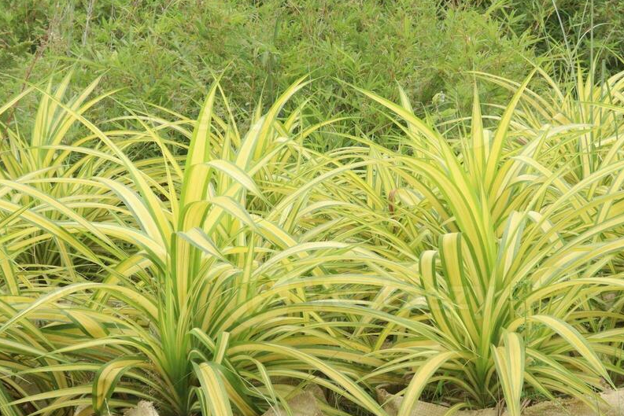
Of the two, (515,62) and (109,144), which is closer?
(109,144)

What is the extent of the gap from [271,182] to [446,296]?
2.50 feet

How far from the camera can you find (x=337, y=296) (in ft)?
6.82

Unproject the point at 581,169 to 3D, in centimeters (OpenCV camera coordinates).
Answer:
(79, -11, 262)

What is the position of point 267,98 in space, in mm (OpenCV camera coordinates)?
(-171, -424, 3425)

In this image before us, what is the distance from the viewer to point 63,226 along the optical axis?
194cm

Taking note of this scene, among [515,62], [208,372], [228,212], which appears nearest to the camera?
[208,372]

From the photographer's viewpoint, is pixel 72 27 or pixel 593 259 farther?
pixel 72 27

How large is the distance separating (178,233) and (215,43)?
208 centimetres

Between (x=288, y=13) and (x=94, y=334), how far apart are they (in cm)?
254

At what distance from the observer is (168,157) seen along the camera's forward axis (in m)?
2.08

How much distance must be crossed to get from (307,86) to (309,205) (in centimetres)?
153

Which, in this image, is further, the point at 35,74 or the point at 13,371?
the point at 35,74

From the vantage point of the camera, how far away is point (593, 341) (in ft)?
6.35

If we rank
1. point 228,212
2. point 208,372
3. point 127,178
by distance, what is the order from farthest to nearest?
point 127,178 → point 228,212 → point 208,372

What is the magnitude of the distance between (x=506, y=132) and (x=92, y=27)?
280 centimetres

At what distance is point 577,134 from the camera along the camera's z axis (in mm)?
2362

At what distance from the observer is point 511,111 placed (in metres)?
2.06

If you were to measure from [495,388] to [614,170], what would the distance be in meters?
0.57

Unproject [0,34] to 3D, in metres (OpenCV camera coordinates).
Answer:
(-1.64, -0.92, 4.63)

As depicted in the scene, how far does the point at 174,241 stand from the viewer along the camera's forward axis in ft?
5.56

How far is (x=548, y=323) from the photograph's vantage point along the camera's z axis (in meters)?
1.69

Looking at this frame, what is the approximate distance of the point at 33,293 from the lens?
2.09m
